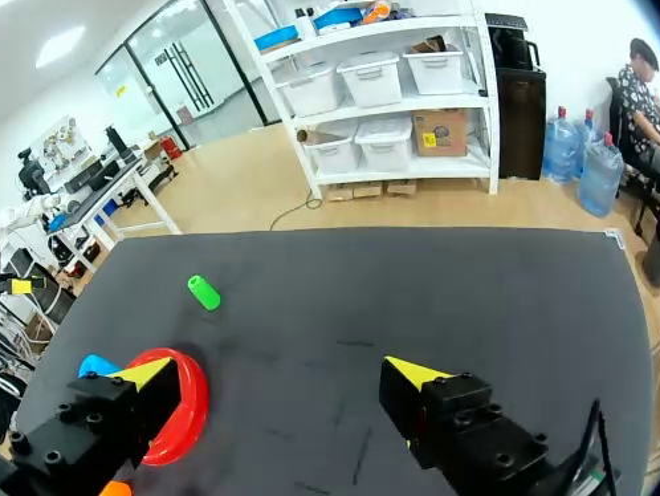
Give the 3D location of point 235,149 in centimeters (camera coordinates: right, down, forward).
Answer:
(-108.6, -119.0, 304.8)

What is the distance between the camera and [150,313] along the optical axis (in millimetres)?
416

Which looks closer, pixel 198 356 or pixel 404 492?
pixel 404 492

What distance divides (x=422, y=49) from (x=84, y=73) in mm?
5126

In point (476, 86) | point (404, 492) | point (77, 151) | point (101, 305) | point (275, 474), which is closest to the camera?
point (404, 492)

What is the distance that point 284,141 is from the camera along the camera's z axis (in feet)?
8.827

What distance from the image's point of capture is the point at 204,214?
2.141 m

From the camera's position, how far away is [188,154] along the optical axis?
12.135ft

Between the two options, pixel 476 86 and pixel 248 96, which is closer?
pixel 476 86

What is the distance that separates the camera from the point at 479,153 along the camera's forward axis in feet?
4.510

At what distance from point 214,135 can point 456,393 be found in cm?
424.4

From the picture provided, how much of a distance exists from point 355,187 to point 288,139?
4.599 ft

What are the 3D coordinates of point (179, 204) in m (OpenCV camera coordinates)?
(-1.462, -0.447, 2.459)

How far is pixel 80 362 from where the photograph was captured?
14.51 inches

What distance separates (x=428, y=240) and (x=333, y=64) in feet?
4.499

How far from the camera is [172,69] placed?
109.02 inches

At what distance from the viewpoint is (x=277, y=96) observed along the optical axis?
1.318 metres

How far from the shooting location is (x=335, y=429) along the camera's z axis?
0.754 feet

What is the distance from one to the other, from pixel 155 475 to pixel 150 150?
4.360m

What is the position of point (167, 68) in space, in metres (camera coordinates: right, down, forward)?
(-2.064, -2.513, 2.750)

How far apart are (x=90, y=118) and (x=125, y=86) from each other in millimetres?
867

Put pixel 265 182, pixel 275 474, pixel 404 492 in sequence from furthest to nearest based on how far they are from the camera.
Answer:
pixel 265 182 > pixel 275 474 > pixel 404 492
